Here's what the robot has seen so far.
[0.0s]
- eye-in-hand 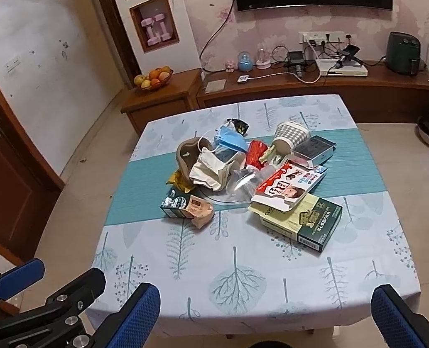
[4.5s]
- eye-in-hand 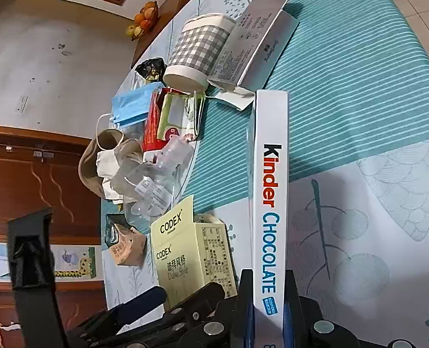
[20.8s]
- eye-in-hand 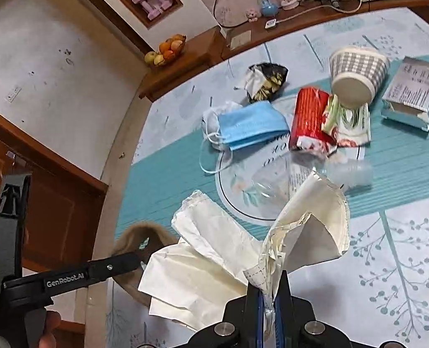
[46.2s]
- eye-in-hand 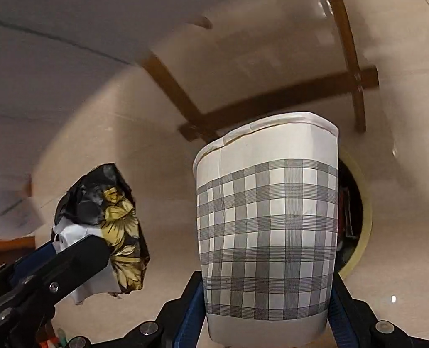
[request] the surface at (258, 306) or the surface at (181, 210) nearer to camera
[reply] The surface at (258, 306), I think.
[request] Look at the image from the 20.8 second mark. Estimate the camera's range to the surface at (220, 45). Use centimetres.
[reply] 135.2 cm.
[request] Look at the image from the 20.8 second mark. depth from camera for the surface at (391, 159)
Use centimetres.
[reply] Roughly 22.2 cm.
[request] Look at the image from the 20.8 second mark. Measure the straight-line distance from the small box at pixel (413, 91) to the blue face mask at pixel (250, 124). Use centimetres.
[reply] About 21.1 cm.
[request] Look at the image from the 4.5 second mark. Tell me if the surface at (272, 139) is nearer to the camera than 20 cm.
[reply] Yes.
